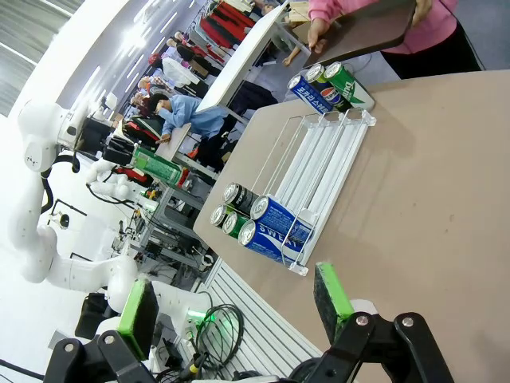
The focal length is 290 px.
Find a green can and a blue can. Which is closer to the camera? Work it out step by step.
Green can: pixel (234, 221), depth ≈ 60.5 cm
Blue can: pixel (268, 211), depth ≈ 53.2 cm
Comparison: 53.2 < 60.5
Closer to the camera: blue can
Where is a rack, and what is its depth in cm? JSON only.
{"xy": [307, 179], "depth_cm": 70.2}
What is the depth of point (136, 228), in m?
2.826
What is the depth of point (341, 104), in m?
0.680
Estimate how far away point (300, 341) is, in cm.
67.0
